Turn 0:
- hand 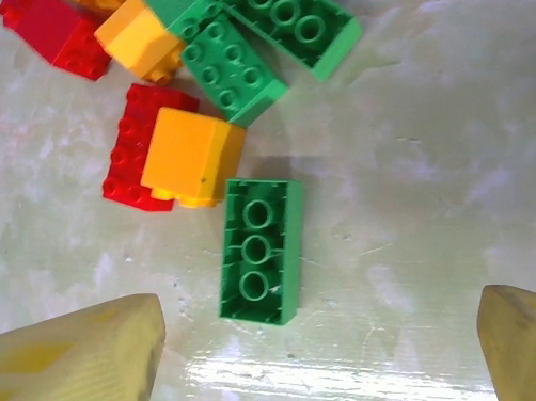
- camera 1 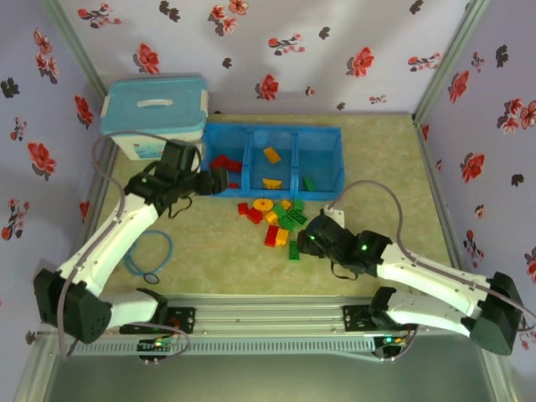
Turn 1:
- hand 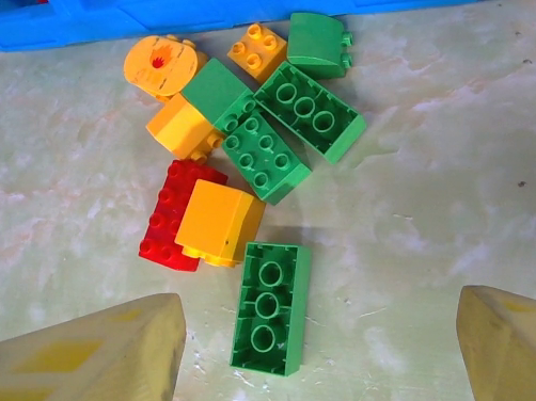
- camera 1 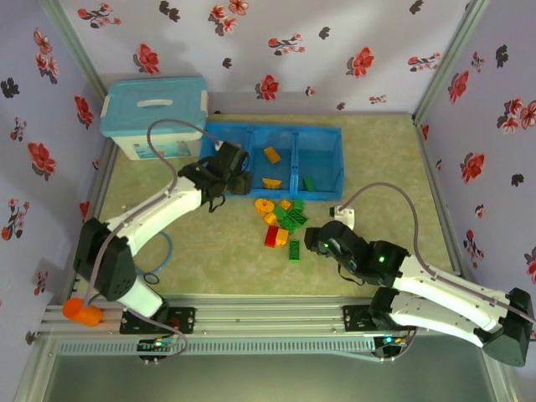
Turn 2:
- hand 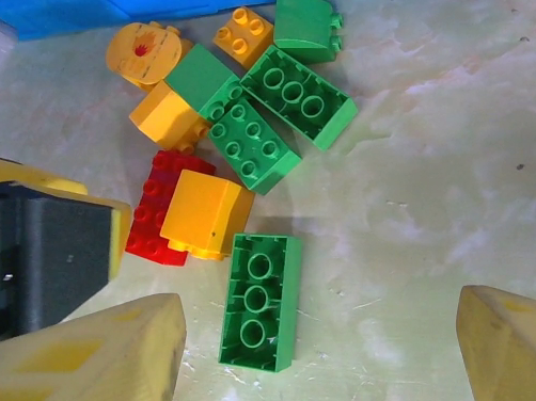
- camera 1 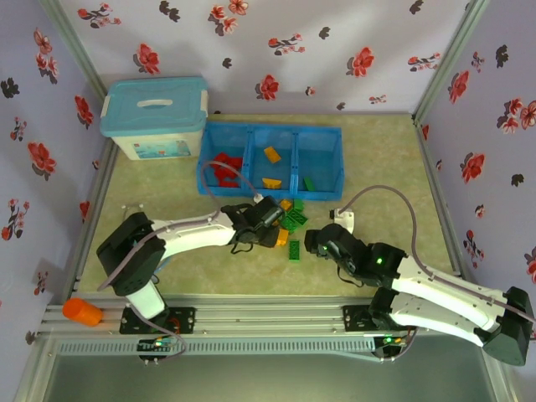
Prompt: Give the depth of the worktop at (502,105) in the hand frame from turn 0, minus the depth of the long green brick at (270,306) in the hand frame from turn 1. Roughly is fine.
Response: -4cm

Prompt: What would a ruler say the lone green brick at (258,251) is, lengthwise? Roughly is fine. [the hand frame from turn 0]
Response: 6cm

